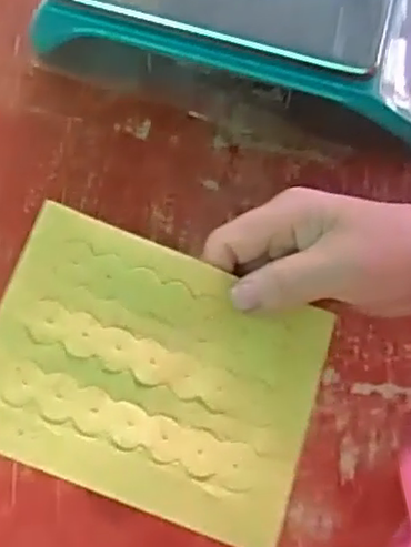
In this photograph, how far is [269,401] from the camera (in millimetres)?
382

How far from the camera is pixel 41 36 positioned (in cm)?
51.5

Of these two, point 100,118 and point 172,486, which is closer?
point 172,486

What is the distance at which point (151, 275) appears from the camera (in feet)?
1.241

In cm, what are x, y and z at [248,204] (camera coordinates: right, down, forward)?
(3.1, -5.0, 54.4)

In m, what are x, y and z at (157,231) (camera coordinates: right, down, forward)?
(-0.034, -0.030, 0.525)

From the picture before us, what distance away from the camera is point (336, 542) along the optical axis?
47.0 cm

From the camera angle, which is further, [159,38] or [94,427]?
[159,38]

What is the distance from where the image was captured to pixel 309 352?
0.388 m

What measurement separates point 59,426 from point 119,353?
0.144 feet

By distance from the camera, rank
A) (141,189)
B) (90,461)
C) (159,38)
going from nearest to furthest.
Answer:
(90,461) → (159,38) → (141,189)

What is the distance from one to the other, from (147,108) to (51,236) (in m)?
0.220

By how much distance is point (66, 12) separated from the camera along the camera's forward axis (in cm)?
48.7

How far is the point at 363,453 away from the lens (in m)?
0.491

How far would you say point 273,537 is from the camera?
1.192ft

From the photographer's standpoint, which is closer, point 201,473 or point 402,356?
point 201,473

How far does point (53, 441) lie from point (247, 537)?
0.098 m

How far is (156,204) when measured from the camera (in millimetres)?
535

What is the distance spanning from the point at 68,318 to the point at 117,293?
1.06 inches

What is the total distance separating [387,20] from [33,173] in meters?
0.268

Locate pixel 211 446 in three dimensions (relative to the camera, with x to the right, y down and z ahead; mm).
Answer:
(2, 81, 372)

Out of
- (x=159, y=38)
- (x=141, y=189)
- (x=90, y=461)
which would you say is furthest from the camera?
(x=141, y=189)

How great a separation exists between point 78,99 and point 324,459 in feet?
0.999
